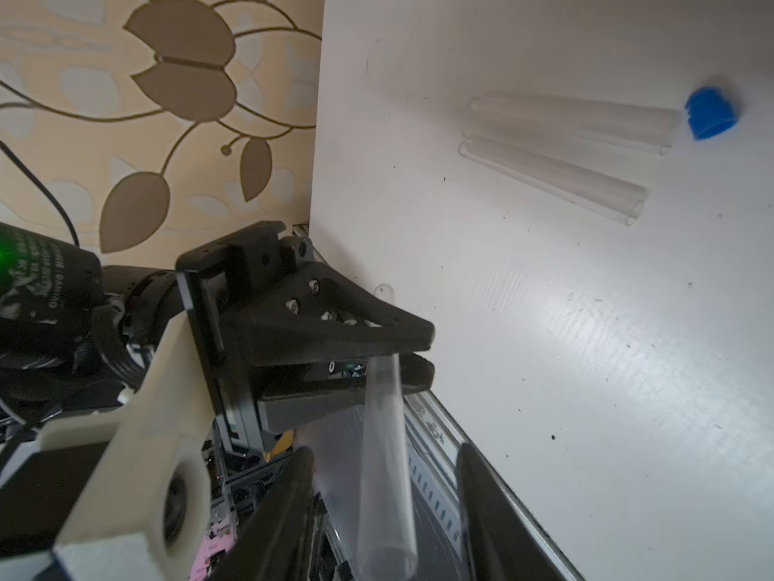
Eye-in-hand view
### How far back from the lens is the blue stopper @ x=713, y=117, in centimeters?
The blue stopper @ x=713, y=117 sits about 16.2 centimeters away.

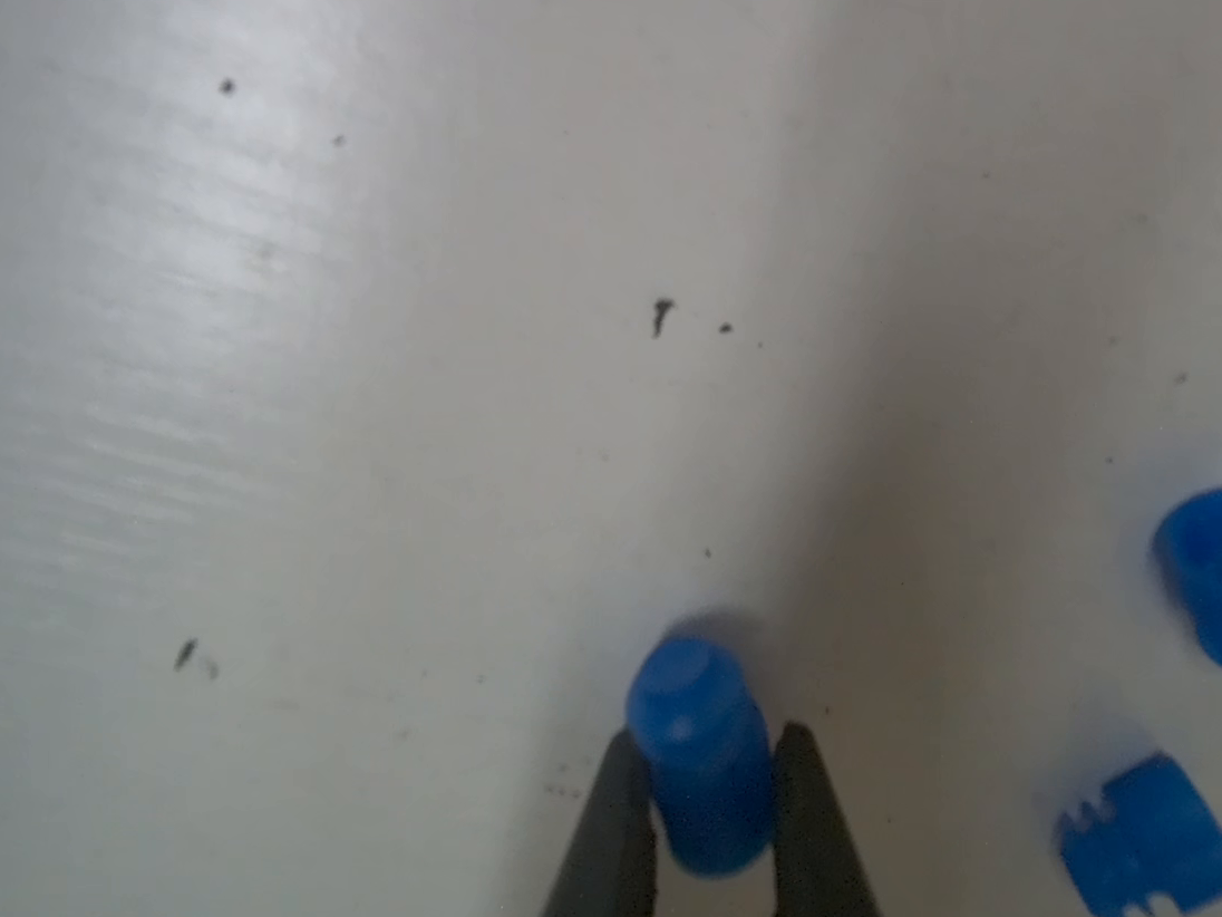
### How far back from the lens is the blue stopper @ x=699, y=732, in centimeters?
The blue stopper @ x=699, y=732 sits about 8.4 centimeters away.

